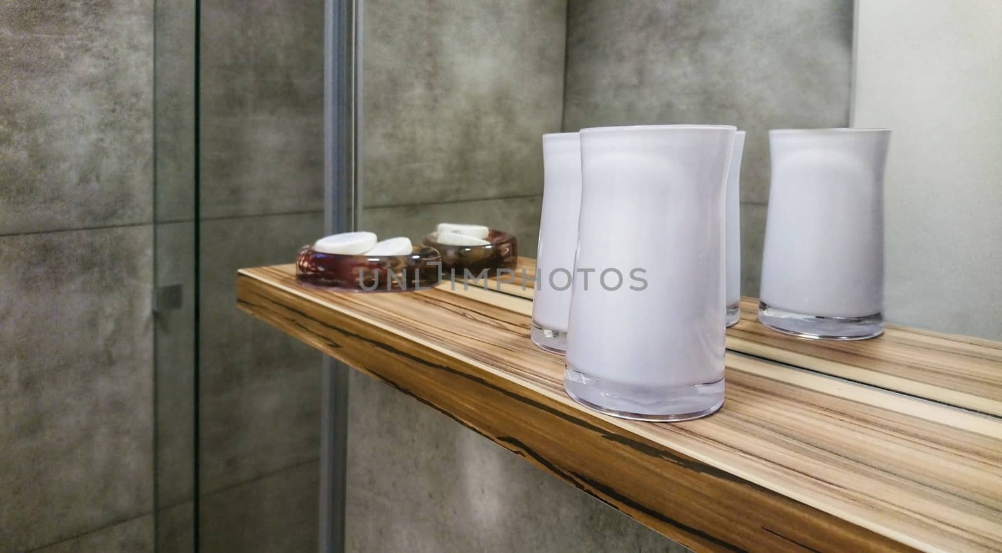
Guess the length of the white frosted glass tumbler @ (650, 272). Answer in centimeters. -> It measures roughly 13.1 centimeters.
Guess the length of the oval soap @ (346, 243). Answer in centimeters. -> It measures roughly 4.5 centimeters.
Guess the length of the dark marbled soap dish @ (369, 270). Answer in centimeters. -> It measures roughly 10.1 centimeters.
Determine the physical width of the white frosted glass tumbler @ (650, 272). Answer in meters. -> Somewhere near 0.066 meters.
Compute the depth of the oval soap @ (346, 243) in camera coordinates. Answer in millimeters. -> 672 millimeters.
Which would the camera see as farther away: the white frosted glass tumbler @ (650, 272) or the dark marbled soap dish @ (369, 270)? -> The dark marbled soap dish is further away.
